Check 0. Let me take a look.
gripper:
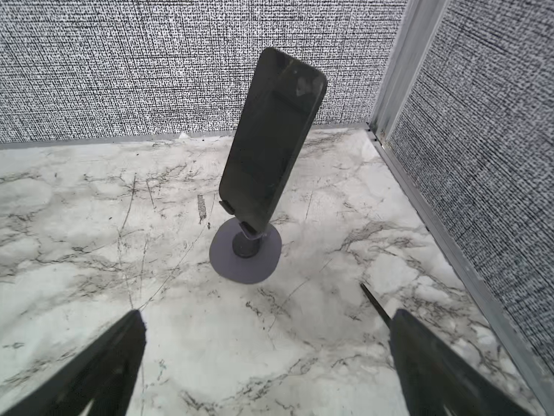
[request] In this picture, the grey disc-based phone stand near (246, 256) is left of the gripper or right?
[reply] left
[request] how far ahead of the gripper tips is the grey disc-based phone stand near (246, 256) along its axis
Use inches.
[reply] around 6.2in
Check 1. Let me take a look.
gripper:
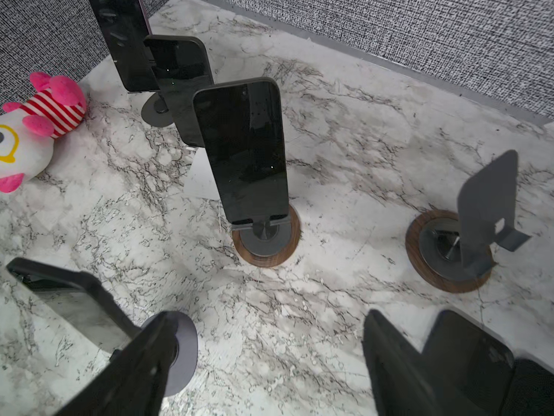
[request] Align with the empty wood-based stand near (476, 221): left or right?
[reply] right
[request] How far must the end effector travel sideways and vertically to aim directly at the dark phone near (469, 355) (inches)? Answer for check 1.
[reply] right by 8.4in, down by 7.0in
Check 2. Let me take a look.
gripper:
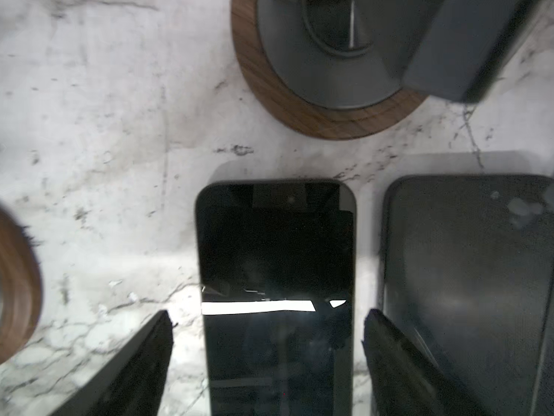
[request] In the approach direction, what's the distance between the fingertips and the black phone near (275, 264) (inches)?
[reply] around 1.0in
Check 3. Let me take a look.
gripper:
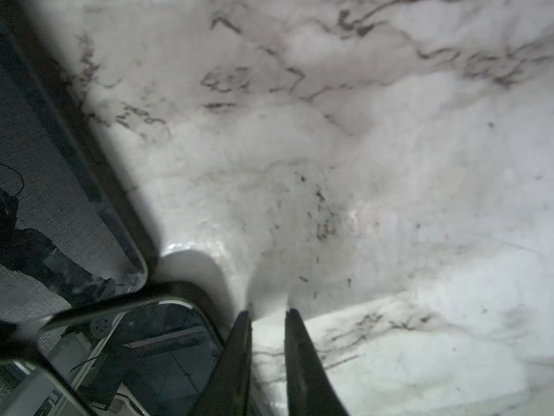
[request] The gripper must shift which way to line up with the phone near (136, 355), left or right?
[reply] left
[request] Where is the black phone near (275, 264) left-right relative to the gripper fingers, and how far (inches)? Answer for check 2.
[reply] right by 0.2in
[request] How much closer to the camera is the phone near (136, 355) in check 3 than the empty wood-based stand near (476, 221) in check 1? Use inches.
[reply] 4.9in
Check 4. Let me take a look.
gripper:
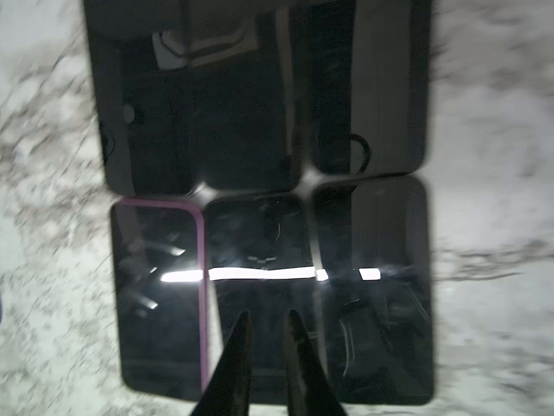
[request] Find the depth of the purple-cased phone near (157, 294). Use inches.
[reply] around 7.5in
